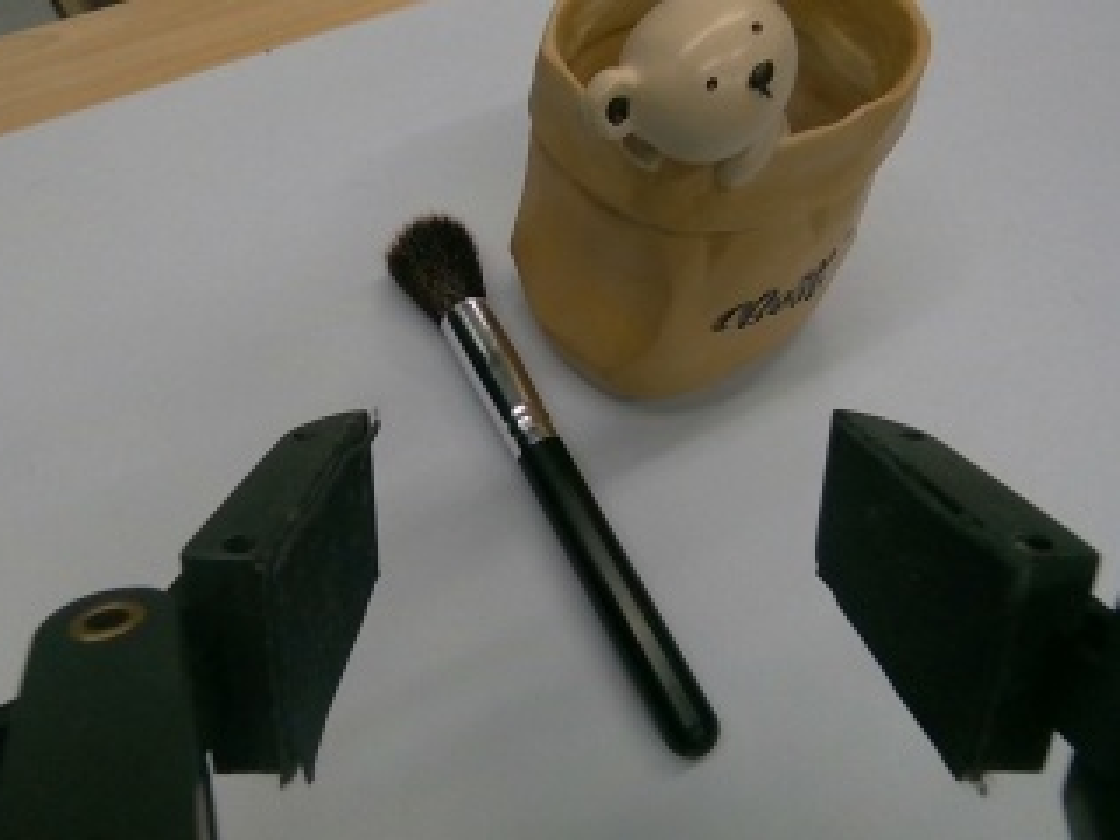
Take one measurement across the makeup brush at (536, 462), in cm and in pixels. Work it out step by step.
True size ≈ 14.4 cm
Edges: (413, 222), (687, 754)
Size in pixels = √((687 - 413)² + (754 - 222)²) = 598 px
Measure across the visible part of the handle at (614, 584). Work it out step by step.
True size ≈ 7.4 cm
Edges: (539, 441), (702, 750)
Size in pixels = √((702 - 539)² + (750 - 441)²) = 349 px
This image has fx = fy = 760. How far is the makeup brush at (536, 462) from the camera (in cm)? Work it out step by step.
Depth = focal length × true size / size in pixels = 760 × 14.4 / 598 = 18.3 cm
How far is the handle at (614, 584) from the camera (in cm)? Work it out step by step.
Depth = focal length × true size / size in pixels = 760 × 7.4 / 349 = 16.1 cm
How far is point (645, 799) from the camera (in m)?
0.15
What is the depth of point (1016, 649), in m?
0.07
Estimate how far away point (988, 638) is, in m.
0.07
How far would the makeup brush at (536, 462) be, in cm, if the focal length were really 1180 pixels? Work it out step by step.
Depth = focal length × true size / size in pixels = 1180 × 14.4 / 598 = 28.4 cm
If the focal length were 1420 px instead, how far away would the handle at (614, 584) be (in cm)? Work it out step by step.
Depth = focal length × true size / size in pixels = 1420 × 7.4 / 349 = 30.1 cm
